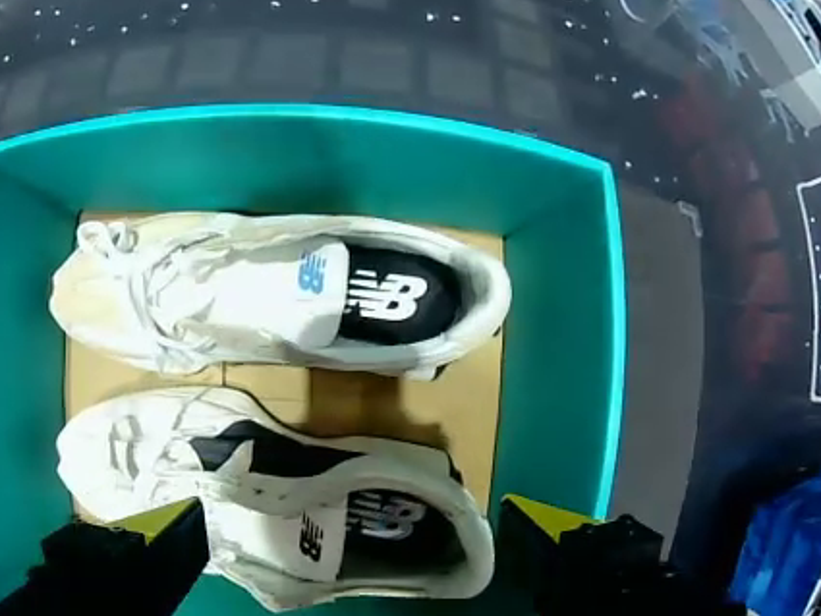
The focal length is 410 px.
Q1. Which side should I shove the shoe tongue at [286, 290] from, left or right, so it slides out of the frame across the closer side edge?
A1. right

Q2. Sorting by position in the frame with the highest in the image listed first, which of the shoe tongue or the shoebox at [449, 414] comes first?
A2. the shoe tongue

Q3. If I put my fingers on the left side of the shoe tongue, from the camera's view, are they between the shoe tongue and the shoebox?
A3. no

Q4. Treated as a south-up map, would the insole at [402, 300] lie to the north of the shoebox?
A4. no

